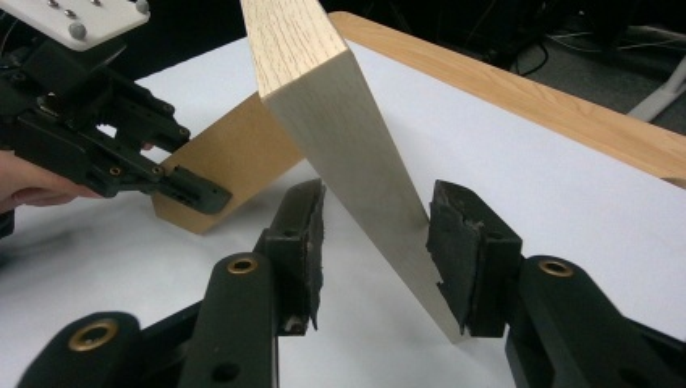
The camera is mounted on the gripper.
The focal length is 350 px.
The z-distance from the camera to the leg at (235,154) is 22.5 cm.
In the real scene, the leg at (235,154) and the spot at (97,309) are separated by 15.2 cm, point to point.
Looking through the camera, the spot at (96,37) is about 18.6 cm away.
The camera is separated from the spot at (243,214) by 29.7 cm.
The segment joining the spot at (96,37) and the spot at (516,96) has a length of 40.2 cm.
